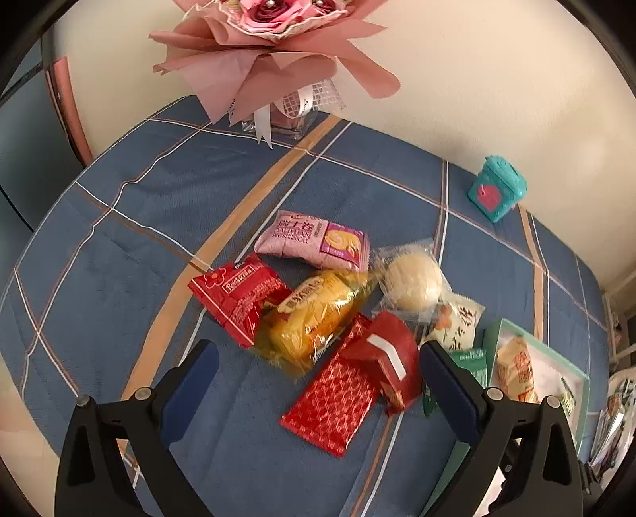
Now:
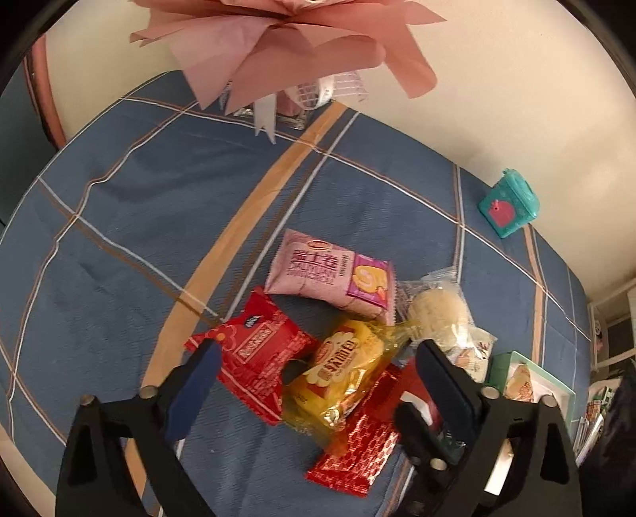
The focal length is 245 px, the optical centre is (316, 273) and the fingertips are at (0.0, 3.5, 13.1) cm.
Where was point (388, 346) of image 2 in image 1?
[355, 290]
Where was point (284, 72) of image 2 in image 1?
[270, 90]
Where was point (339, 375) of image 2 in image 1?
[302, 303]
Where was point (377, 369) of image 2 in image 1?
[347, 315]
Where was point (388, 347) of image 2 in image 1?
[355, 291]
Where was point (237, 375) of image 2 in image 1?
[222, 305]
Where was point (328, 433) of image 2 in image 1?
[296, 366]
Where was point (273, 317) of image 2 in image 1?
[256, 263]
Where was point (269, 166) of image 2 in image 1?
[269, 167]
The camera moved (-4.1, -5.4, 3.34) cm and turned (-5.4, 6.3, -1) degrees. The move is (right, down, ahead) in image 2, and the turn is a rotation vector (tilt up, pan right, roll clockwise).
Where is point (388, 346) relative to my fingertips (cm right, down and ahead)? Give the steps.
Match in image 1: (355, 290)
Lens distortion: small
Without the rotation = (355, 290) rotated by (5.4, -6.3, 1) degrees = (328, 267)
Shift in y = 267 − 346 = -79 px
Pixels from centre = 267 − 273 = -6 px
Depth = (focal length × move down − pixels from centre × move ahead) ÷ shift = (245 × (-5.4) − (-6) × 3.34) ÷ (-79) = (-1323 − (-20.04)) ÷ (-79) = -1302.96 ÷ (-79) = 16.5 cm
Right of the camera ≈ 5.2 cm
Down from the camera ≈ 5.3 cm
Offset = (right, down, depth) − fingertips = (5.2, 5.3, 16.5) − (0.0, 3.5, 13.1) = (5.2, 1.8, 3.4) cm
Between the fingers? no
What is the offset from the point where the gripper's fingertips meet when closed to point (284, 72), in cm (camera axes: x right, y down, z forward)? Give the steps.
Match in image 1: (270, 90)
Lens distortion: too large to triangulate
Estimated depth ≈ 14.6 cm
Right of the camera ≈ -2.6 cm
Down from the camera ≈ -16.1 cm
Offset = (right, down, depth) − fingertips = (-2.6, -16.1, 14.6) − (0.0, 3.5, 13.1) = (-2.6, -19.6, 1.5) cm
Between the fingers? no
